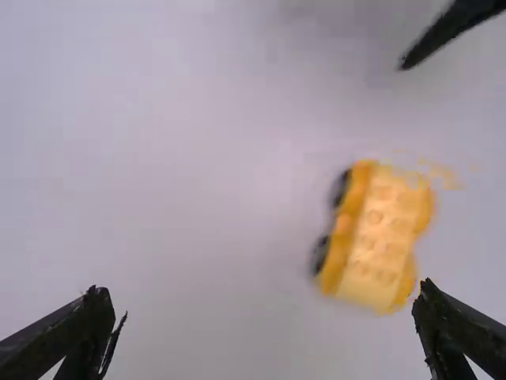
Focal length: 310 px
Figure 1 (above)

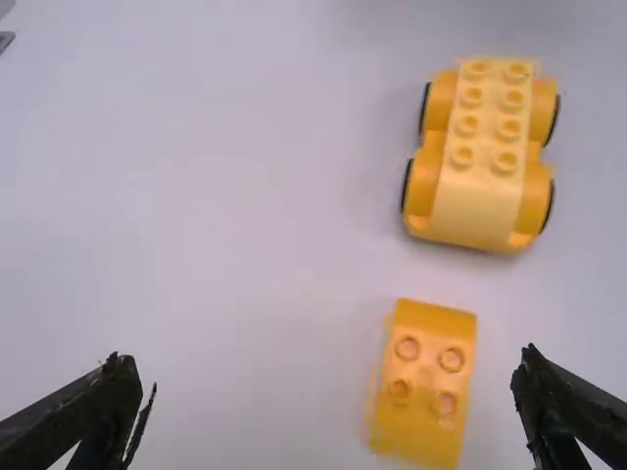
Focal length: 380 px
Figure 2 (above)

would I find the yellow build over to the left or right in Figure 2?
Right.
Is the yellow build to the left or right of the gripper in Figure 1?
Right.
